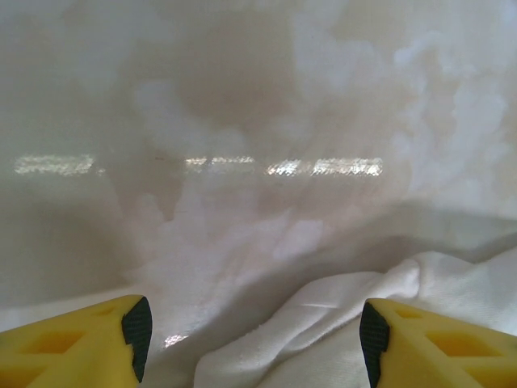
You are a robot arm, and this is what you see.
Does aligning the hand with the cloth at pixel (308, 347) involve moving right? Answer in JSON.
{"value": true}
